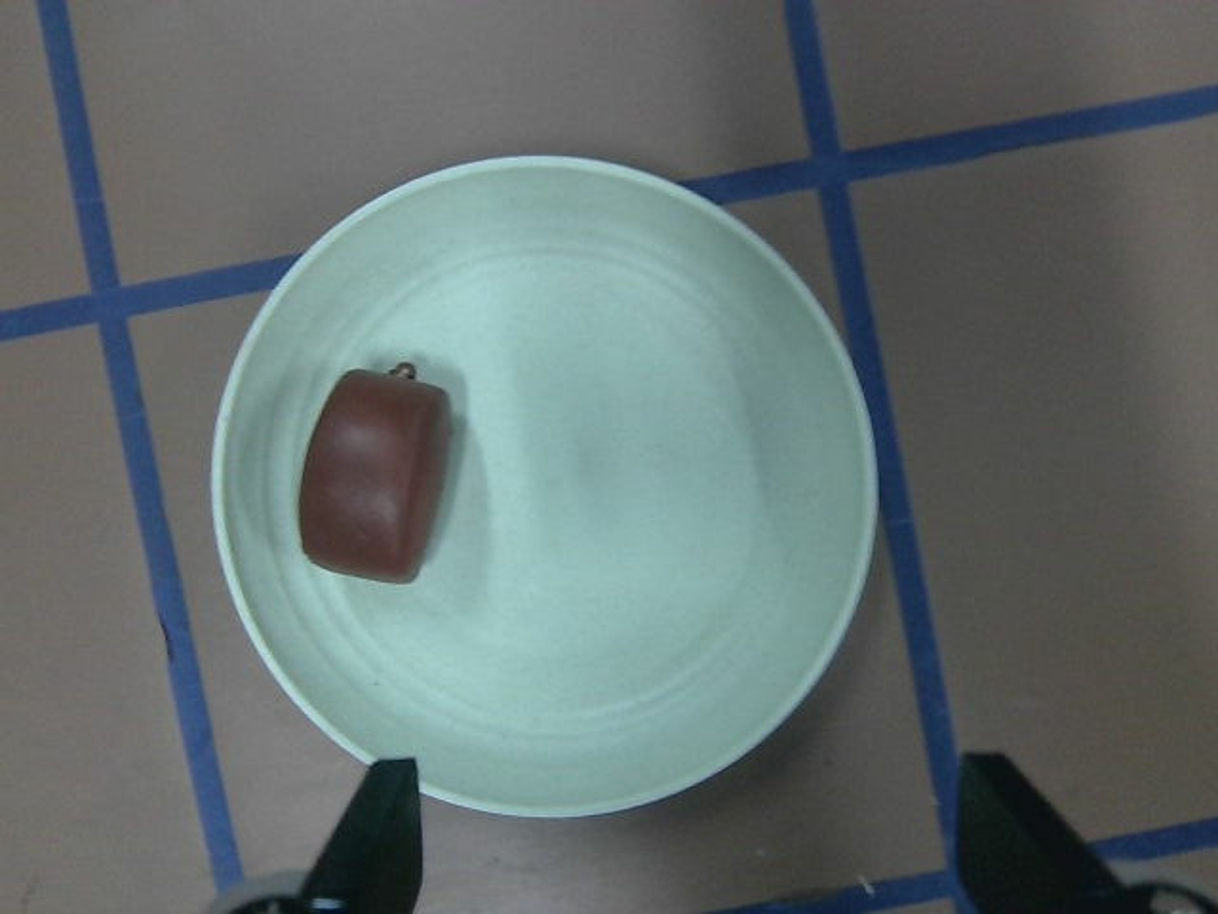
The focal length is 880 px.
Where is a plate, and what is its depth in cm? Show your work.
Pixel: (636, 589)
Edges: (214, 486), (874, 486)
Apparent size = 874 - 214 = 660 px
Real size ~ 19.8 cm
Depth = focal length * real size / apparent size = 880 * 19.8 / 660 = 26.4 cm
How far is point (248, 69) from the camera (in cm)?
28.7
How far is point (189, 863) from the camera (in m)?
0.293
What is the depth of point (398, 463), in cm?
25.1
